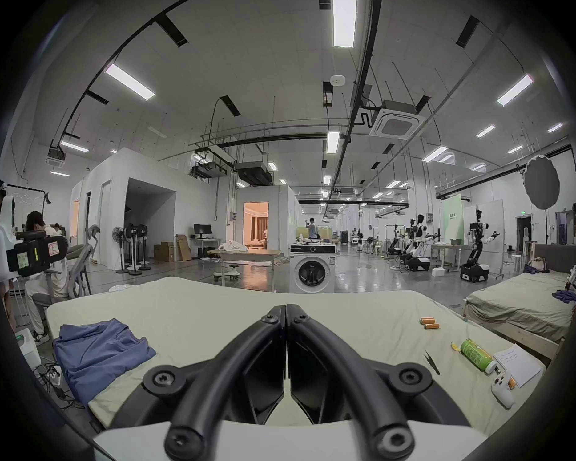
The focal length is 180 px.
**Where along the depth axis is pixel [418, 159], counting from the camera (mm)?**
5651

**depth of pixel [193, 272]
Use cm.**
384.0

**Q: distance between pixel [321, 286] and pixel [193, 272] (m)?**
3.247

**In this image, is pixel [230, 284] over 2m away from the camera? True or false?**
True

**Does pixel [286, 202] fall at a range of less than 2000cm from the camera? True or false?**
True

